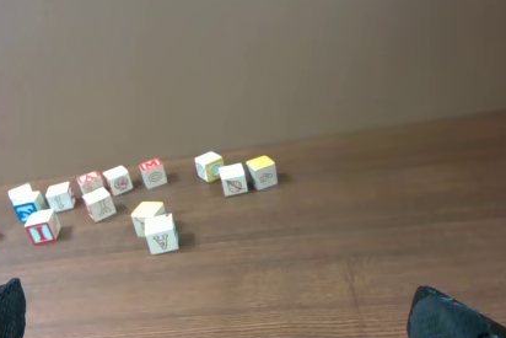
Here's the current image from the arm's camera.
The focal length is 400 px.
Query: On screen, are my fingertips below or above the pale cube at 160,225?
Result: Below
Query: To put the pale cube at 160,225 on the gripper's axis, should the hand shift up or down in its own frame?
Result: Down
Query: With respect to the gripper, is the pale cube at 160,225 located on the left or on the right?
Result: Left
